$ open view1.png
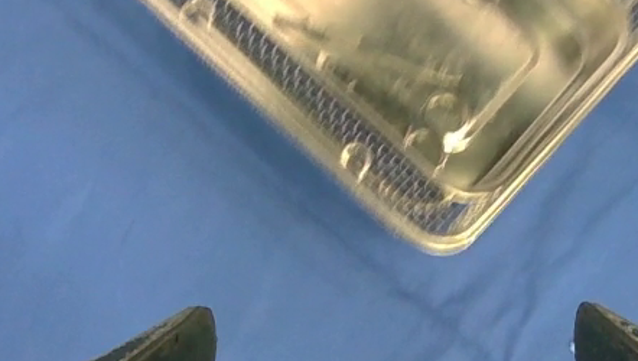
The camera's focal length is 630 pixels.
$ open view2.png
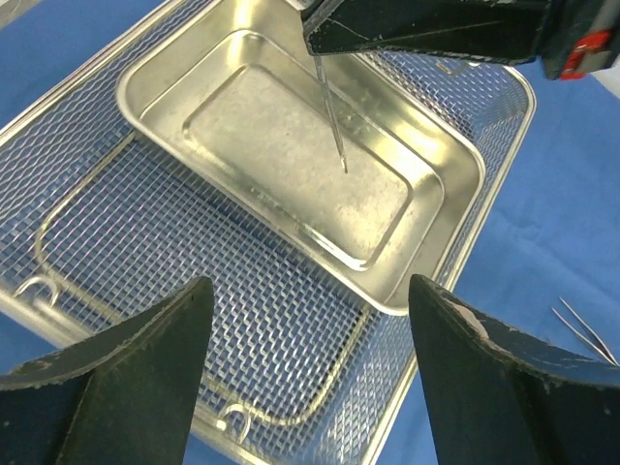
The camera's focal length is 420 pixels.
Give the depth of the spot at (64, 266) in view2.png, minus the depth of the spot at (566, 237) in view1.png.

-12.6 centimeters

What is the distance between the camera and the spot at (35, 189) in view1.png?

approx. 39.2 centimeters

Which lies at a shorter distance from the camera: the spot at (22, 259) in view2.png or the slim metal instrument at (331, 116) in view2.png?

the spot at (22, 259) in view2.png

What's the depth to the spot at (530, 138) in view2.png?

approx. 42.1 centimeters

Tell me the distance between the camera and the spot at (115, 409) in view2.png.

approx. 7.5 centimeters

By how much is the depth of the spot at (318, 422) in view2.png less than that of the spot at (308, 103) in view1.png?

6.8 centimeters

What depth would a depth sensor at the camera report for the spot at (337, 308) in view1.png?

approx. 37.6 centimeters

